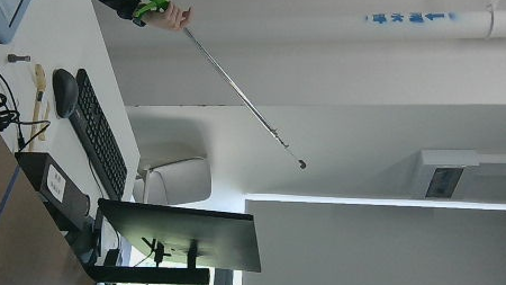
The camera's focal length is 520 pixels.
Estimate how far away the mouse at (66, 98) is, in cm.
116.2
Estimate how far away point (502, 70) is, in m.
2.232
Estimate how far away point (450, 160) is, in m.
2.390
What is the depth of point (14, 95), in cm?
99.4
